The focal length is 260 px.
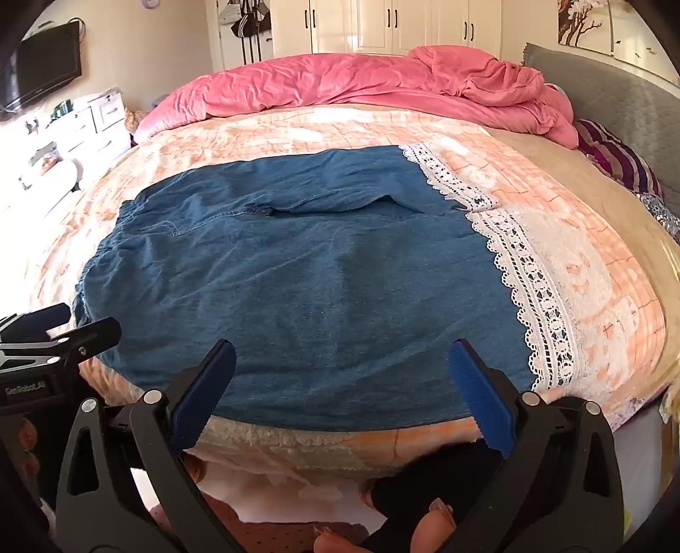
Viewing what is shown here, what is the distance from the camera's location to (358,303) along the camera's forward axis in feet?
0.604

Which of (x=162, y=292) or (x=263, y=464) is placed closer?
(x=263, y=464)

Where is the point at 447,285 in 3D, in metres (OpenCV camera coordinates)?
(0.085, 0.011, 0.192)

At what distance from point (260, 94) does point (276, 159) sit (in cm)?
57.9

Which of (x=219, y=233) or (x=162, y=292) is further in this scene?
(x=219, y=233)

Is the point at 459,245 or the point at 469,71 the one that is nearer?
the point at 459,245

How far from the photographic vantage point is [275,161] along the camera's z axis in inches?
14.23

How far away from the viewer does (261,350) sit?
0.165 meters

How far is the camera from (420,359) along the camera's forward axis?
6.14 inches

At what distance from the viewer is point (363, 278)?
0.197m

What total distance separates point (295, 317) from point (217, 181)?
0.233 m

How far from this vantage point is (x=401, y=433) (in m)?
0.148

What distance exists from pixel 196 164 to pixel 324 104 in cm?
55.3

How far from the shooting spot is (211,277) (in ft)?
0.675

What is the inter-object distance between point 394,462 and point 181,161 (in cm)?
59.3

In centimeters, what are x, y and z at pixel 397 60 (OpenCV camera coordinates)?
(21.8, -79.4, 73.1)

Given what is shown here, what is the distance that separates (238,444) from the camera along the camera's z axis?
147mm

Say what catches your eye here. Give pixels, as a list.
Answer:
- grey headboard (616, 89)
- white lace hem (536, 289)
